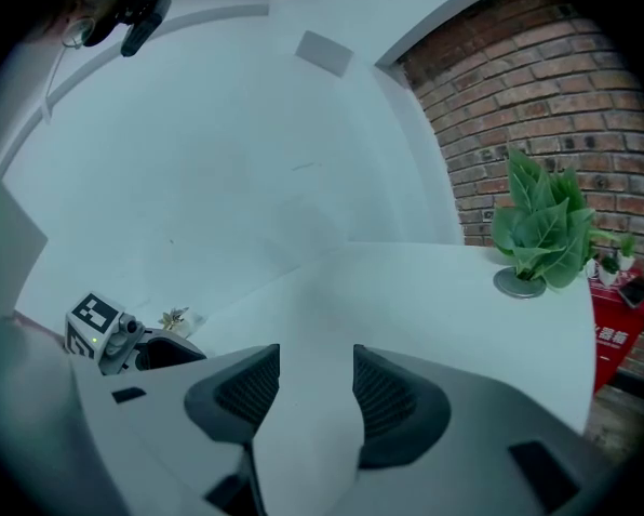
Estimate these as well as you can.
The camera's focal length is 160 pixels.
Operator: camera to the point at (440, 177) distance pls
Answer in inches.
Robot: around 22.4 inches
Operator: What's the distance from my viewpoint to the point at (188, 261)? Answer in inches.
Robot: around 15.8 inches
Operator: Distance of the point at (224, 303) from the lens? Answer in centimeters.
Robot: around 44.7 centimeters
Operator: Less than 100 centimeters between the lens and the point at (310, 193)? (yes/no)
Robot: yes
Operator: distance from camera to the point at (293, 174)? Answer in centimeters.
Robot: around 50.4 centimeters
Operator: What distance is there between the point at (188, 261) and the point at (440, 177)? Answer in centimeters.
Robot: around 97.0 centimeters
